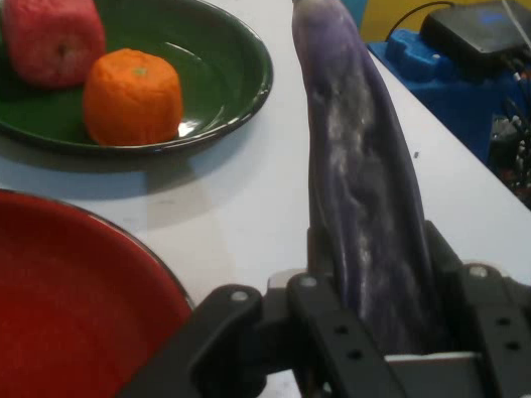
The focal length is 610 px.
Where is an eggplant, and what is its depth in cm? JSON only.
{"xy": [366, 196], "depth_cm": 17.5}
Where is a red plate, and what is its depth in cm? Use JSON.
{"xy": [56, 304], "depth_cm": 29.7}
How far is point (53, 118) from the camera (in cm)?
41.6
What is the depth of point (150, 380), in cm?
11.0
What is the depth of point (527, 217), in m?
0.416
